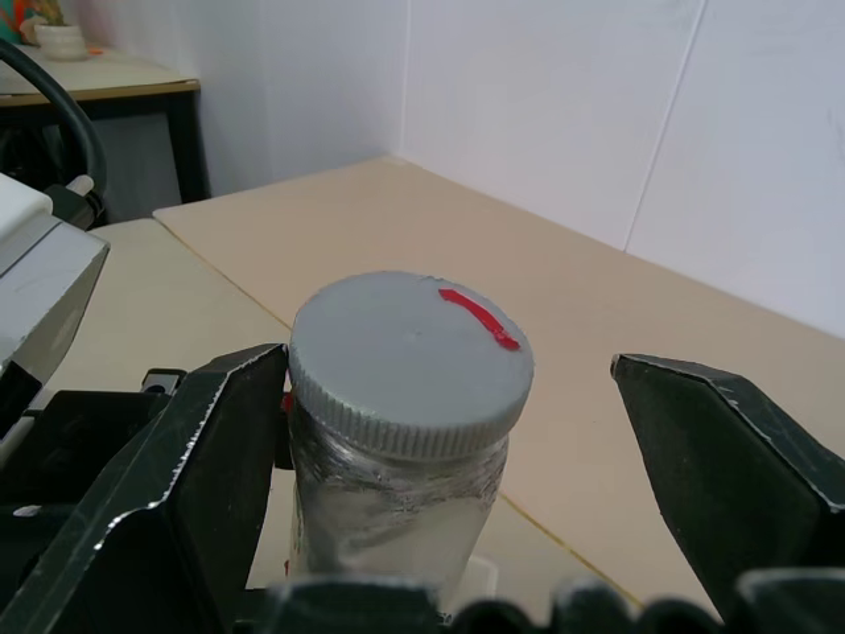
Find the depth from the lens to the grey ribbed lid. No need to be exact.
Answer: approx. 83 millimeters
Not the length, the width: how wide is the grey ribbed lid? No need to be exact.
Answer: approx. 40 millimeters
